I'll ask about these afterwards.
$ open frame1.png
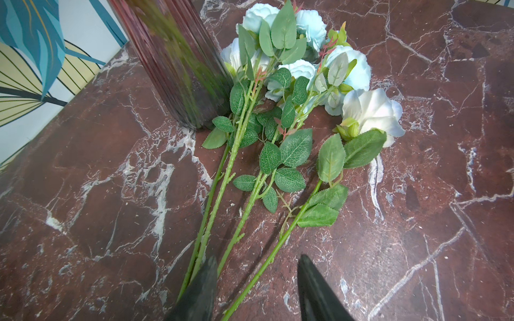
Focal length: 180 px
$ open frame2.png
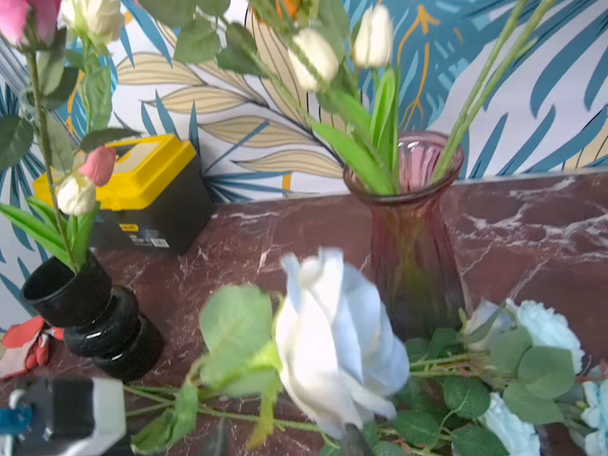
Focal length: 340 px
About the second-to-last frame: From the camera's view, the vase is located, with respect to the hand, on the left.
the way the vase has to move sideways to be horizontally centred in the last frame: left.
